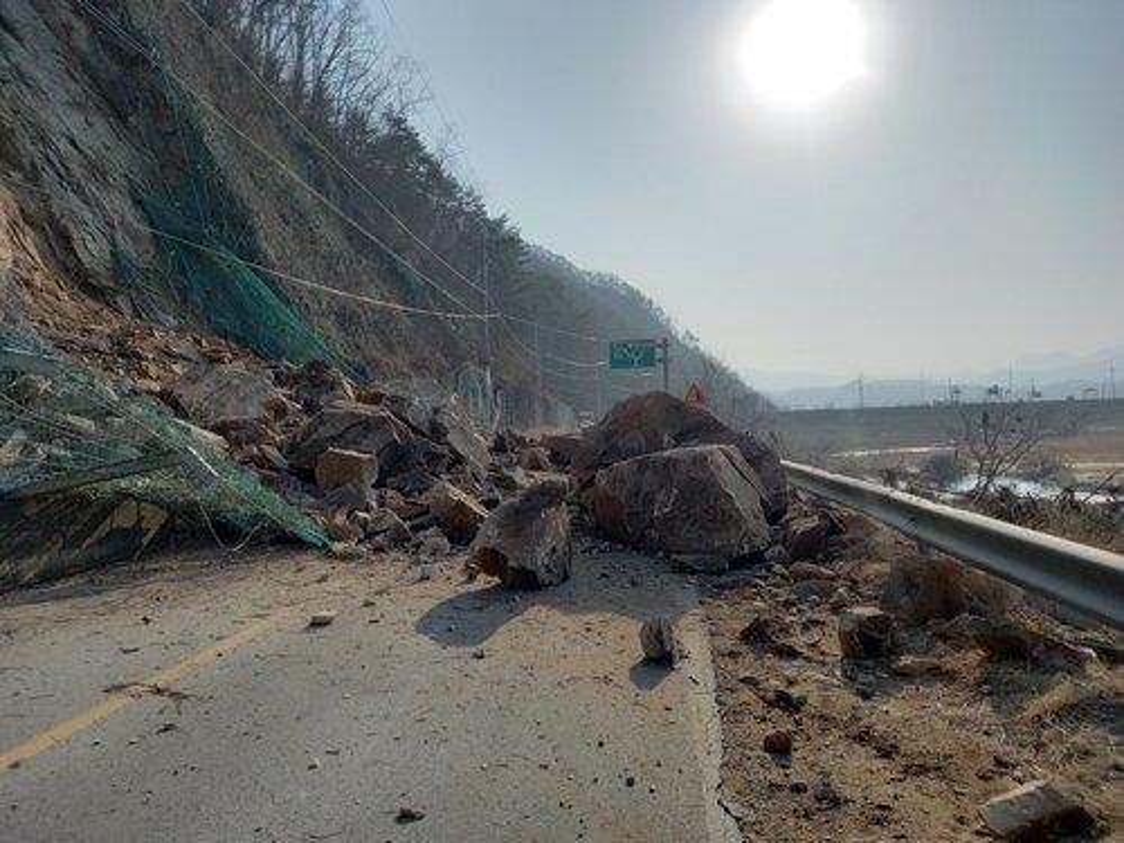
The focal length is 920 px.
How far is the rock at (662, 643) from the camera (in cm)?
531.6
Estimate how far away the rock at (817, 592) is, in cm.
705.5
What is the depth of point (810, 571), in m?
7.566
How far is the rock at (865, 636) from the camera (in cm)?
525.0
